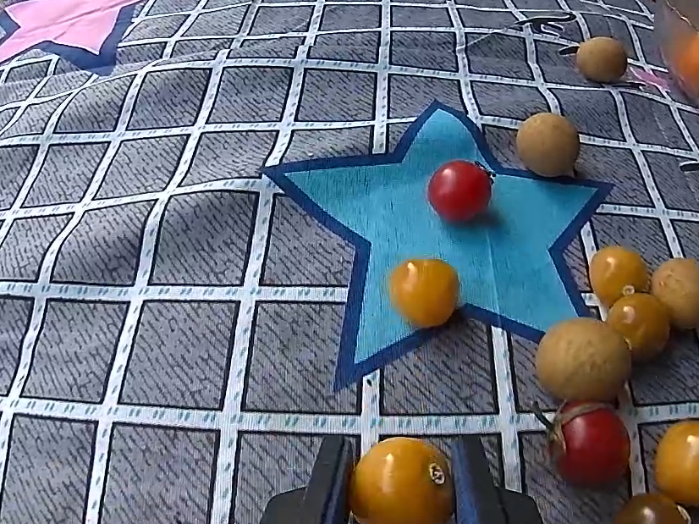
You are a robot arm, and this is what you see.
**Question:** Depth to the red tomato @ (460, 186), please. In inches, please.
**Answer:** 6.7

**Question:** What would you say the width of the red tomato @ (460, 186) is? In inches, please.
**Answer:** 0.9

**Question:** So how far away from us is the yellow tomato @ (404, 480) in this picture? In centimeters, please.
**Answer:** 10.8

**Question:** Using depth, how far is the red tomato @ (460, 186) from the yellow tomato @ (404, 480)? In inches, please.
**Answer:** 4.0

